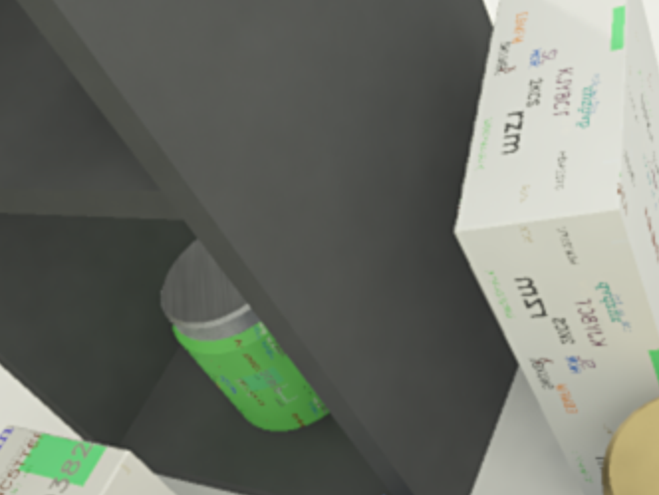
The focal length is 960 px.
Question: Estimate the distance between the camera and the box located at (x=584, y=207). Round it.
Answer: Maybe 32 centimetres.

Question: I'd like the distance from the camera to pixel (x=415, y=100). Round it.
Answer: It's 44 centimetres away.

Question: Is pixel (x=344, y=402) or is pixel (x=255, y=92) the farther one from the camera?
Answer: Pixel (x=344, y=402) is further.

